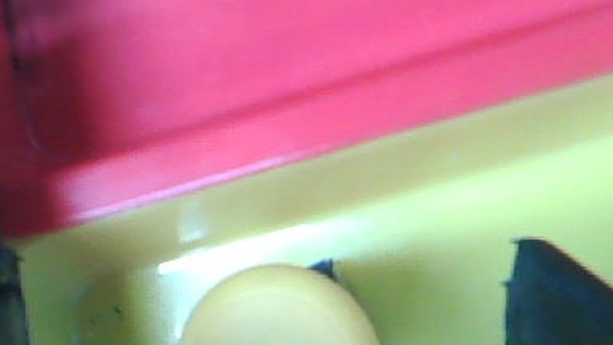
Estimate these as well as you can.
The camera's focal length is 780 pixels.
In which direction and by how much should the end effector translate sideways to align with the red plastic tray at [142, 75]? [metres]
Left 0.040 m.
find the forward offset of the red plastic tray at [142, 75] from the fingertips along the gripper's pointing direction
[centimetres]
Roughly 12.4 cm.
